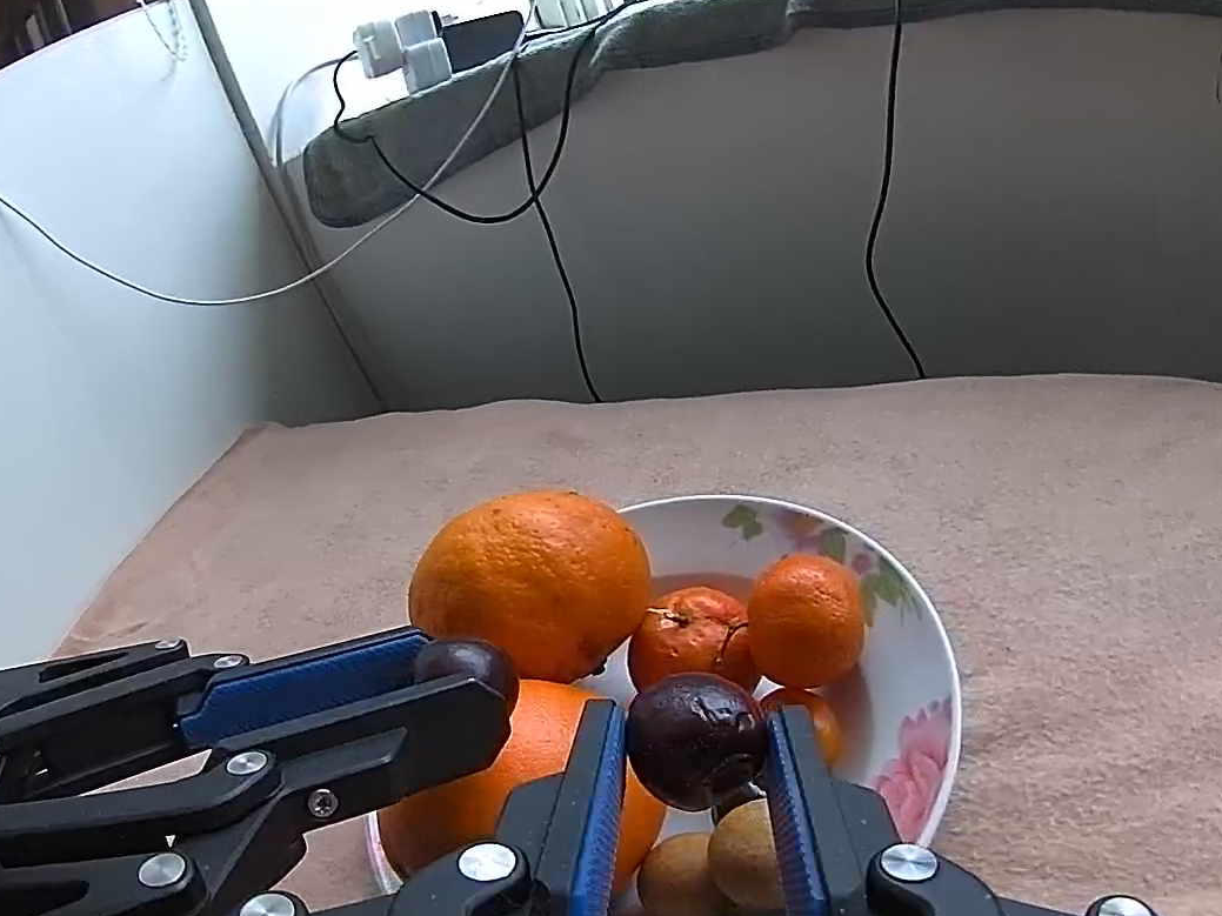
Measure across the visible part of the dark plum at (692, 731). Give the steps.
Physical size ≈ 2.2 cm
Edge pixels: (665, 678), (725, 796)
Apparent size = √((725 - 665)² + (796 - 678)²) = 132 px
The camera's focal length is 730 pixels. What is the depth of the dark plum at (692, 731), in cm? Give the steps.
Distance = focal length · physical size / apparent size = 730 · 2.2 / 132 = 12.2 cm
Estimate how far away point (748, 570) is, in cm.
23.9
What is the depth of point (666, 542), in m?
0.254
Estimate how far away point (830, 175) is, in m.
0.386
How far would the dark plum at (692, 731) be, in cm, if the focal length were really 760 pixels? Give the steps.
Distance = focal length · physical size / apparent size = 760 · 2.2 / 132 = 12.7 cm
